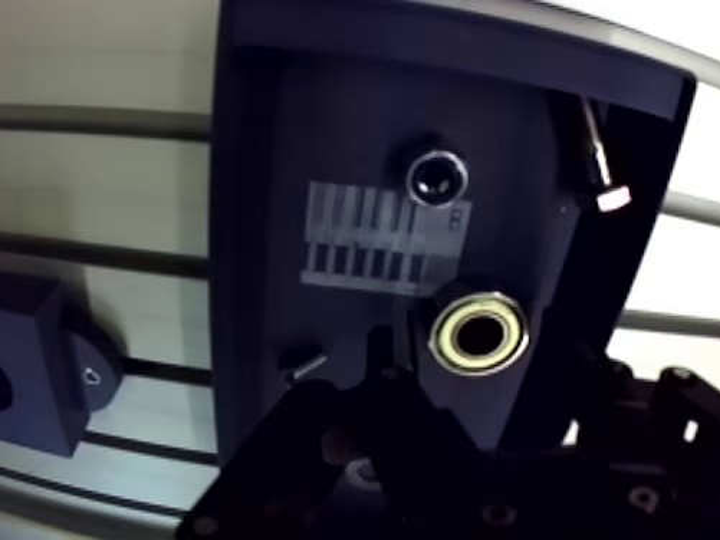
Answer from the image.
The range from the camera to the striped label @ (381, 230) is 17.2cm.
Looking through the camera, the bearing @ (480, 333) is about 18.0cm away.
The spot at (337, 61) has a depth from the camera of 14.7cm.
Seen from the camera, the small pin @ (598, 155) lies at a depth of 14.7cm.
Depth-wise, of the housing @ (19, 411) and the dark tray @ (266, 173), the nearer is the dark tray.
The estimated depth of the spot at (407, 262) from the camera is 17.8cm.
Of the spot at (339, 204) and the spot at (477, 407), nearest the camera position is the spot at (339, 204).
A straight line from the housing @ (19, 411) to the dark tray @ (266, 173) would be 14.6cm long.
